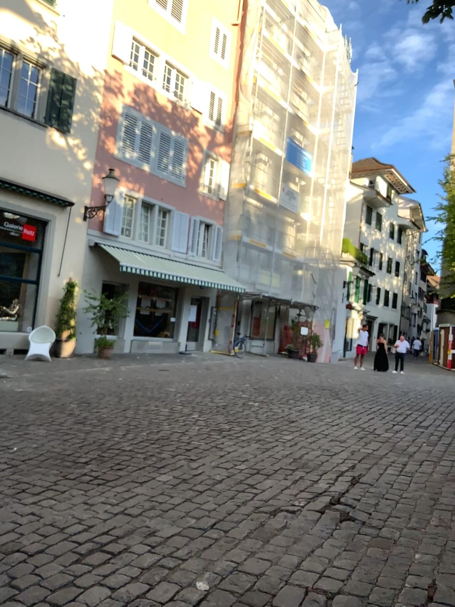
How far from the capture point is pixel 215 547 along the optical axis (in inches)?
110

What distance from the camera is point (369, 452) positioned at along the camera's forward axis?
4.85 metres

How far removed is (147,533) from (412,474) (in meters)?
2.38

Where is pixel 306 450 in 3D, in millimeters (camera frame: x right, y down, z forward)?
(762, 1479, 4891)

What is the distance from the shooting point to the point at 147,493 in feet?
11.9

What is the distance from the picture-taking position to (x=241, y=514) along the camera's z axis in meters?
3.27

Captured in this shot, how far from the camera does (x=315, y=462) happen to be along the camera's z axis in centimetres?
451

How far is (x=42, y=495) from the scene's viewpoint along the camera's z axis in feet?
11.5

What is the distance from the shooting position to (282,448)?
4965 millimetres

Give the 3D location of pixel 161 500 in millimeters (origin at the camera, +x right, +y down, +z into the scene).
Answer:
(-450, 1399, 3494)

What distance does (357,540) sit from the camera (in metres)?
2.93

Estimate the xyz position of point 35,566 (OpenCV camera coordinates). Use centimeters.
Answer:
(-96, 135, 254)

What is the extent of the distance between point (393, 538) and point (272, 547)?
75cm

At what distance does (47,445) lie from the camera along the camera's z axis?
4.81 metres
